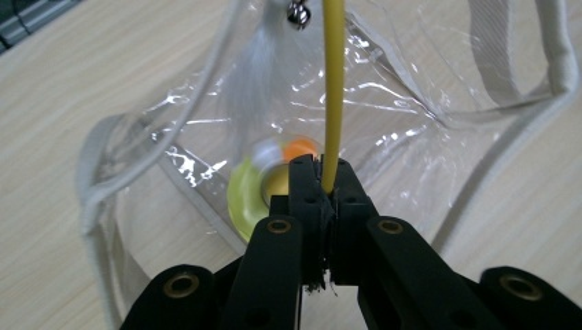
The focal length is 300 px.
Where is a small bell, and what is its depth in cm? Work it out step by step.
Pixel: (302, 22)
Endpoints: (287, 15), (310, 15)
Size in pixels = 310 - 287 = 23 px
Actual size ≈ 2.4 cm
Depth = focal length * actual size / size in pixels = 300 * 2.4 / 23 = 31.3 cm
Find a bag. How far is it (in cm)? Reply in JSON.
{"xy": [455, 83], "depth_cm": 31.6}
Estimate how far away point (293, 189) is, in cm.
9.7
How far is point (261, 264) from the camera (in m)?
0.061
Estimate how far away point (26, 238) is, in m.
0.272
